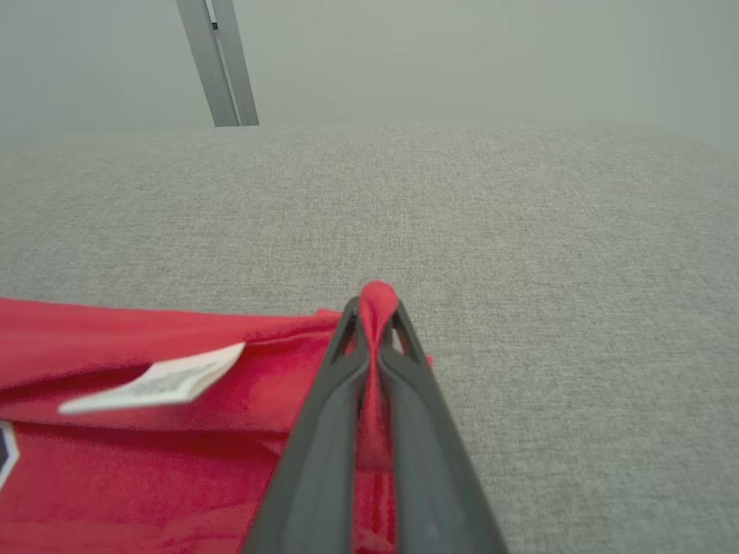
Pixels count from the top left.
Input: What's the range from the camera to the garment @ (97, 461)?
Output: About 0.119 m.
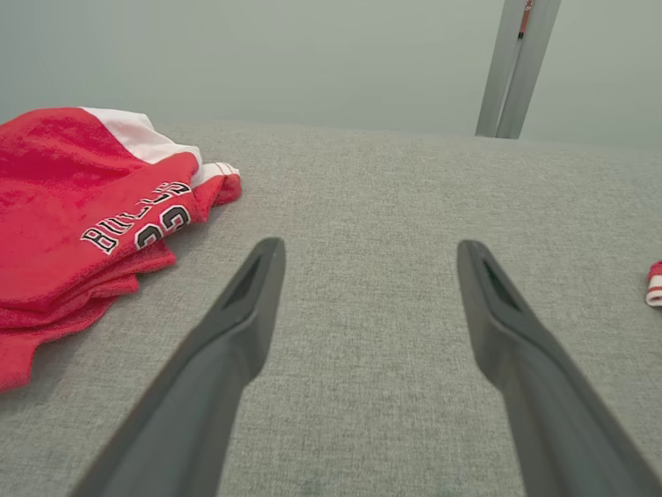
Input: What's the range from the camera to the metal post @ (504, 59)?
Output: About 0.626 m.
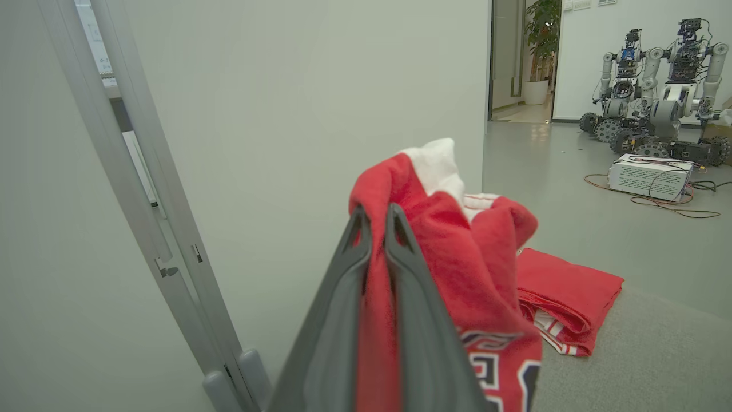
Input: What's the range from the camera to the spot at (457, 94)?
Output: About 0.796 m.
